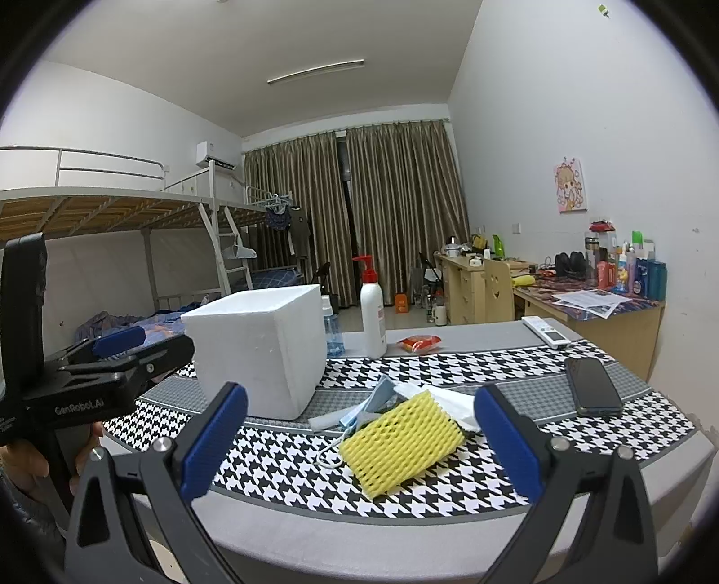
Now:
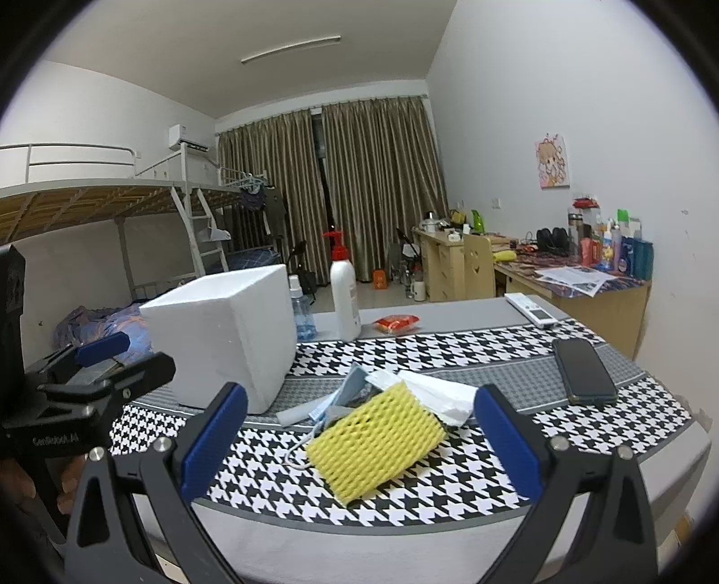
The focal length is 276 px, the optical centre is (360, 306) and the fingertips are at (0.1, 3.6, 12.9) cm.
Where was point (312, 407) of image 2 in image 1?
[342, 414]
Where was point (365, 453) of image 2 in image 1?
[392, 452]
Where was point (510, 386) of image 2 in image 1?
[523, 400]
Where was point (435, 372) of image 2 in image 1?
[455, 387]
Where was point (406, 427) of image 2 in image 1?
[430, 430]
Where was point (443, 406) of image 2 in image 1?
[462, 414]
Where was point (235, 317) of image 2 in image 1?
[277, 330]
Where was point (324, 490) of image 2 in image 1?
[352, 486]
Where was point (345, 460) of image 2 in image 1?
[374, 457]
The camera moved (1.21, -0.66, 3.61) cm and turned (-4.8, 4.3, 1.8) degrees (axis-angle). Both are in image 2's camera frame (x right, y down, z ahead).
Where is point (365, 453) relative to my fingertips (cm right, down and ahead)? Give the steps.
Match in image 1: (392, 452)
Lens distortion: large, but it mostly cancels out here
Corrected for the turn = (392, 452) rotated by (4.8, -4.3, -1.8) degrees = (374, 422)
Disparity in y = 422 - 453 = -31 px
Pixels from centre = 422 - 306 = 116 px
Depth = (focal length · move down - pixels from centre · move ahead) / disparity = (276 · (-0.66) - 116 · 3.61) / (-31) = (-182.16 - 418.76) / (-31) = -600.92 / (-31) = 19.4 cm
Right of the camera ≈ 0.4 cm
Down from the camera ≈ 11.5 cm
Offset = (right, down, depth) - fingertips = (0.4, 11.5, 19.4) - (0.1, 3.6, 12.9) = (0.3, 7.9, 6.5) cm
If I closed now, would that point be between the fingertips? no
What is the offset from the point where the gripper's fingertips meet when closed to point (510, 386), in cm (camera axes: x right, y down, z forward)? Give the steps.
Match in image 1: (523, 400)
Lens distortion: too large to triangulate
Depth by eye ≈ 30.0 cm
Right of the camera ≈ 18.8 cm
Down from the camera ≈ 10.1 cm
Offset = (right, down, depth) - fingertips = (18.8, 10.1, 30.0) - (0.1, 3.6, 12.9) = (18.7, 6.5, 17.1) cm
If I closed now, would that point be between the fingertips? no
